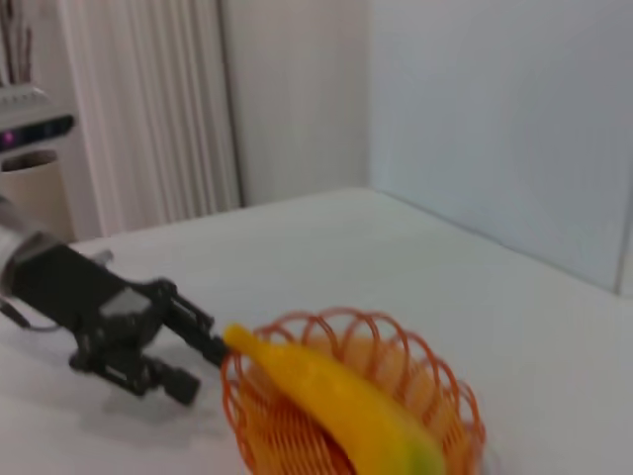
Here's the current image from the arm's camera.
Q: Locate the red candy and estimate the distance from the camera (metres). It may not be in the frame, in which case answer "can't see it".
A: can't see it
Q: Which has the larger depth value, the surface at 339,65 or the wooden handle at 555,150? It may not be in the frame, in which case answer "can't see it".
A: can't see it
Q: Point to the basket, then give the depth in metres. It may not be in the frame, in which case answer "can't see it".
A: 435,380, 0.349 metres
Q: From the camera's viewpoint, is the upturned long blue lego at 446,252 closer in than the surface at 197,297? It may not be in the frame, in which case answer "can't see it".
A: can't see it
Q: Point to a banana, then give the depth in metres. It may not be in the frame, in which case answer "can't see it".
A: 331,406, 0.305 metres
